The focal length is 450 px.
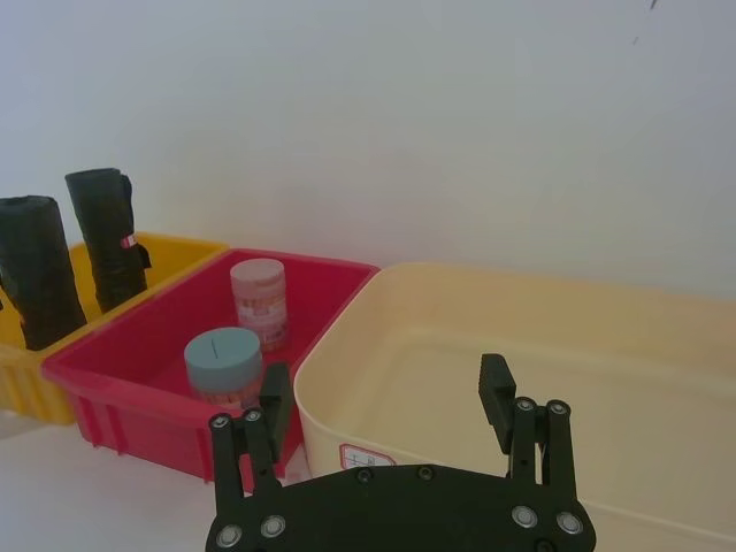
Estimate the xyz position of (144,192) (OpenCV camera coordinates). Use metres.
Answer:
(-0.299, -0.111, 0.596)

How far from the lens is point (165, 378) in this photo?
0.397 m

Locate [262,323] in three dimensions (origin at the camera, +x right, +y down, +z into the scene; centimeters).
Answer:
(-9.9, 4.4, 41.6)

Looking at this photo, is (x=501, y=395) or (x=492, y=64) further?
(x=492, y=64)

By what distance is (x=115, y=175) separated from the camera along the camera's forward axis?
43.1 cm

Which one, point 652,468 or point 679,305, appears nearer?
point 652,468

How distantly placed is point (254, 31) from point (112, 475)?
42.3 cm

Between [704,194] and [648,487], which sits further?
[704,194]

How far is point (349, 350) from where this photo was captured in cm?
36.7

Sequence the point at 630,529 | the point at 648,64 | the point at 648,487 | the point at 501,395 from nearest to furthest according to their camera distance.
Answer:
the point at 501,395, the point at 630,529, the point at 648,487, the point at 648,64

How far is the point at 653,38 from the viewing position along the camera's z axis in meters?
0.353

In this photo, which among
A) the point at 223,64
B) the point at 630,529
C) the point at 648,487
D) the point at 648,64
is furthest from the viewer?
the point at 223,64

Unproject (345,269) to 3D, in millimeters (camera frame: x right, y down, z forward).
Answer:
(-25, -7, 454)

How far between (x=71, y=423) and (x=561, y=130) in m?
0.477

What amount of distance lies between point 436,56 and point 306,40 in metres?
0.133

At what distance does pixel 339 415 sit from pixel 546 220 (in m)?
0.273

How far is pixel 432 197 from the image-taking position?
0.474m

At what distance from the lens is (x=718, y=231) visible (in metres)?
0.397

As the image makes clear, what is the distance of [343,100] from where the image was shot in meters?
0.462

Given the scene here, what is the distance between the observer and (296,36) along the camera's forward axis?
17.70 inches

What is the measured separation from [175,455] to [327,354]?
122mm

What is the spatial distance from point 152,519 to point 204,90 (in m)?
0.433

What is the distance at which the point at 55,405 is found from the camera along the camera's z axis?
13.30 inches
